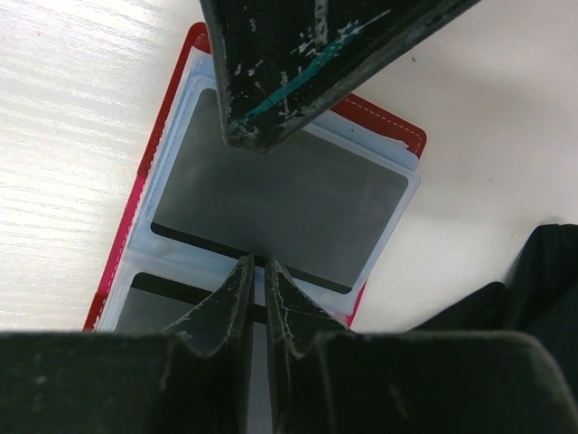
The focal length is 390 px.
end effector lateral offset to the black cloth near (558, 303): 13.5 cm right.
